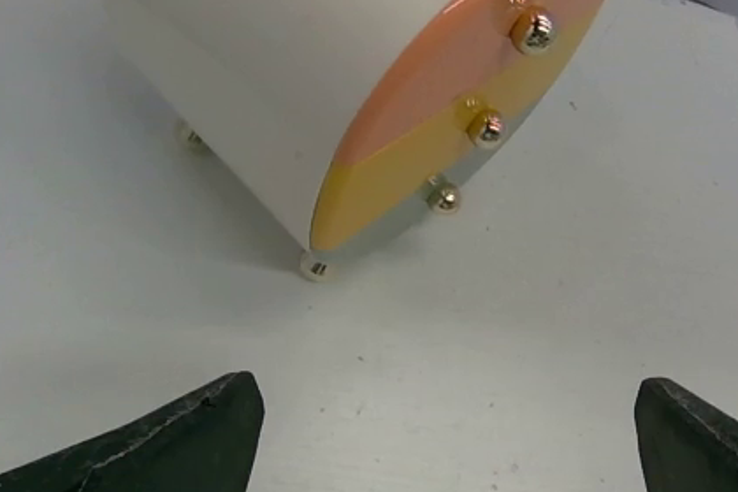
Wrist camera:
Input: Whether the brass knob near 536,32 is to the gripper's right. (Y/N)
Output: Y
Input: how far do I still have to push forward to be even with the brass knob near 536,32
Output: 22 centimetres
